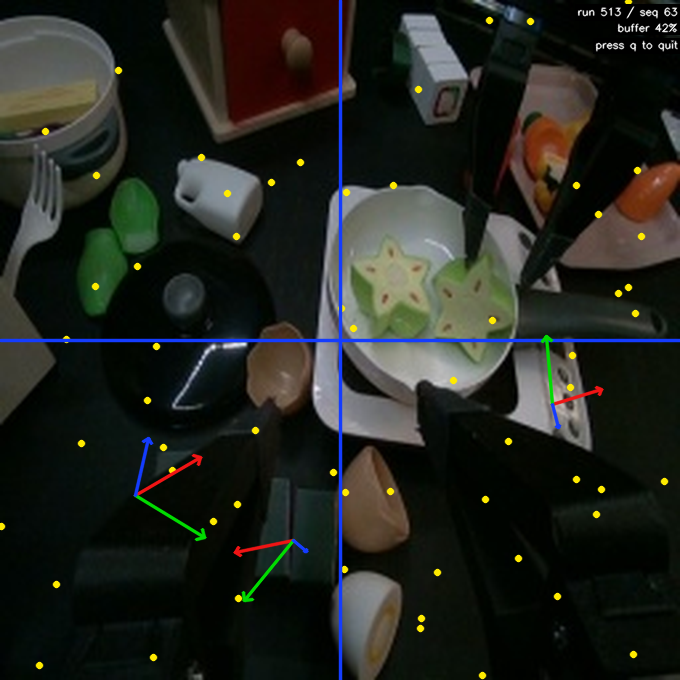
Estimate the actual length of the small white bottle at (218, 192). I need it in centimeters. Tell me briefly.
Looks like 6.2cm.

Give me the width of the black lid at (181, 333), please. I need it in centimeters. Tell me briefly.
9.1cm or so.

